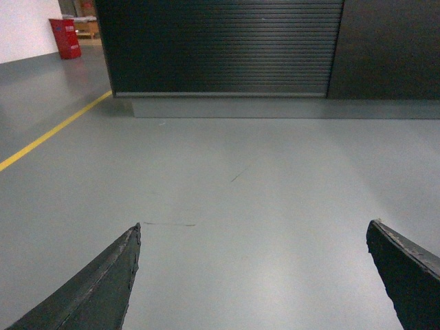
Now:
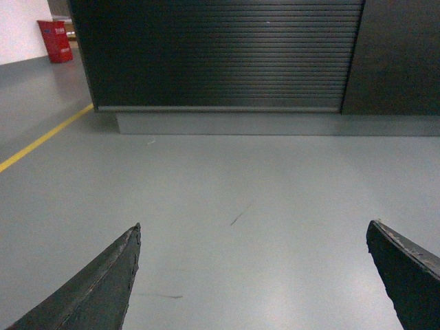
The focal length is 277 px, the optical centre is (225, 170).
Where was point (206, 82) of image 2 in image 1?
[210, 71]
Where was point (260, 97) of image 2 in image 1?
[257, 85]
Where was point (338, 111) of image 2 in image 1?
[325, 96]
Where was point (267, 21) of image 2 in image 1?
[262, 18]
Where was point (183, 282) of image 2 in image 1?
[195, 224]
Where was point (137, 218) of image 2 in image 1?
[153, 184]
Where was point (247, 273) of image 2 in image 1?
[246, 218]
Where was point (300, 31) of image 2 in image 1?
[292, 26]
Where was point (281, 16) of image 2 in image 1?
[275, 12]
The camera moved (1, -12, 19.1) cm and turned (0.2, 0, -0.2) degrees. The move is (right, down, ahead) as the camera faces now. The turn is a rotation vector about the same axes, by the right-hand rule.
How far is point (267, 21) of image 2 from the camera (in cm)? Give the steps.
Same point in image 1: (262, 18)
Lens distortion: small
Corrected for the turn = (262, 18) rotated by (-0.2, 0, 0.2) degrees = (262, 19)
Disparity in x = 262 - 267 = -5 px, too small to triangulate
Depth by eye ≈ 126.4 cm
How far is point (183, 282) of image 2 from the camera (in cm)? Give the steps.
Same point in image 1: (195, 224)
Lens distortion: small
Corrected for the turn = (195, 224) rotated by (-0.2, 0, 0.2) degrees = (195, 225)
Disparity in y = 225 - 282 = -57 px
Pixels from centre = 225 - 170 = 55 px
Depth = (focal length * move down - pixels from centre * move ahead) / disparity = (277 * (-12) - 55 * 19.1) / (-57) = (-3324 - 1050.5) / (-57) = -4374.5 / (-57) = 76.7 cm
